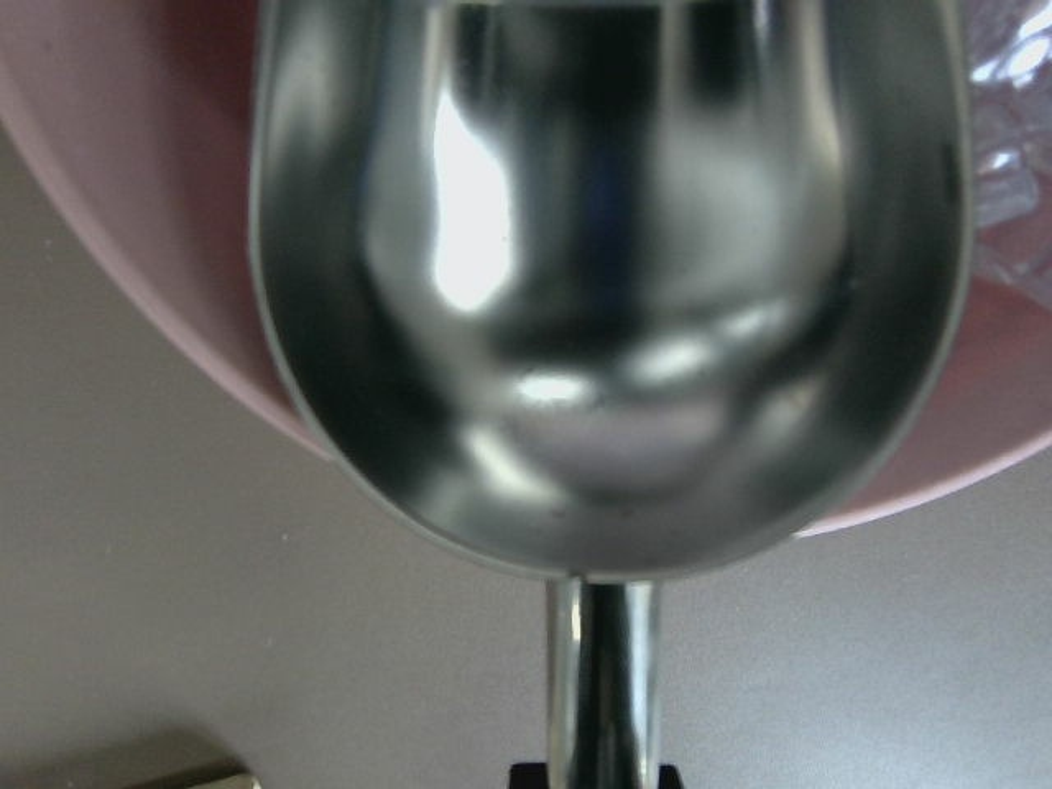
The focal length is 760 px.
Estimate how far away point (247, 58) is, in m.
0.133
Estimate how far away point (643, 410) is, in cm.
12.4
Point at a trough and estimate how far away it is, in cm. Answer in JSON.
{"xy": [610, 280], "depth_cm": 12.1}
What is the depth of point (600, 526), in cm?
11.6
